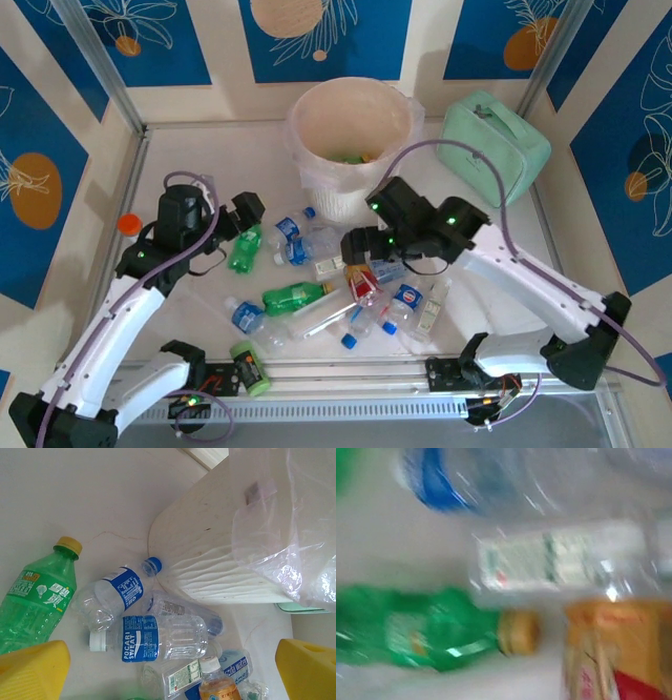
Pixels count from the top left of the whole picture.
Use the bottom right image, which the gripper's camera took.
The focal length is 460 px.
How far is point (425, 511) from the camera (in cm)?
35.9
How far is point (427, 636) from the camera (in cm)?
29.6
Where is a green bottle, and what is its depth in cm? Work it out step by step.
Position in the image: (412, 626)
Opposite edges: (425, 668), (427, 593)
Span in the image = √((427 − 425)² + (668 − 593)²) = 75 px
Actual span ≈ 5.1 cm
Depth = focal length × actual span ÷ span in the image = 460 × 5.1 ÷ 75 = 31.3 cm
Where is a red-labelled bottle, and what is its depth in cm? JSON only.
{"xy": [628, 695], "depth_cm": 20.4}
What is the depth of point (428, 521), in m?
0.358
